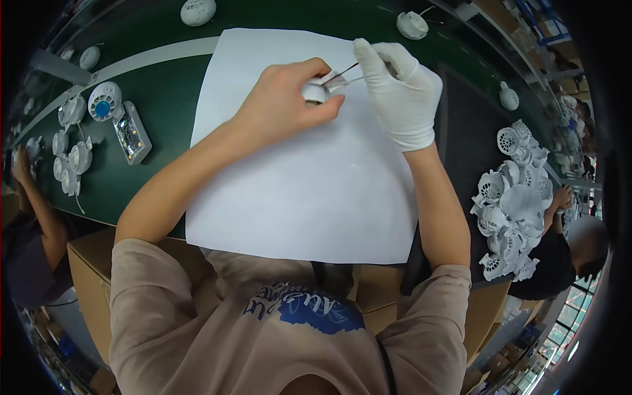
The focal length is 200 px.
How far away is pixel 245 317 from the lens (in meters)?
0.23

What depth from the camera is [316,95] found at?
0.632ft

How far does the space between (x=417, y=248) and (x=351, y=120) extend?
0.761 feet

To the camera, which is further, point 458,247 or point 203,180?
point 458,247

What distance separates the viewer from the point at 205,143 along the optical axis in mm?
191

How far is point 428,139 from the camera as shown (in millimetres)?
187

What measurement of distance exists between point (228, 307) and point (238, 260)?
20.8 centimetres

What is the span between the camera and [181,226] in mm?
279

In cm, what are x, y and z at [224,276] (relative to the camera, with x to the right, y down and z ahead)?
(-20.3, 18.0, 43.7)

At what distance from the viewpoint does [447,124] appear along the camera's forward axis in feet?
0.86

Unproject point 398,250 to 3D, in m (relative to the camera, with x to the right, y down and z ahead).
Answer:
(0.151, 0.082, 0.310)

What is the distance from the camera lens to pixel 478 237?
1.038 ft

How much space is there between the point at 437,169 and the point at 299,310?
9.66 inches

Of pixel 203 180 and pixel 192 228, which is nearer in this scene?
pixel 203 180

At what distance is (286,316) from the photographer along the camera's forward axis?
21.9cm

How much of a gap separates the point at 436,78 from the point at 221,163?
0.767 feet

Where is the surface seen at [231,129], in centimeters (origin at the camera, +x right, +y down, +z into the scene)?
(-7.9, -7.5, 18.9)

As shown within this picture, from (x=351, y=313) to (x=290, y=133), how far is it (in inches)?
9.70

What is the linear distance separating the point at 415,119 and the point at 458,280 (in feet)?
0.72

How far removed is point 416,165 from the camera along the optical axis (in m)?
0.21
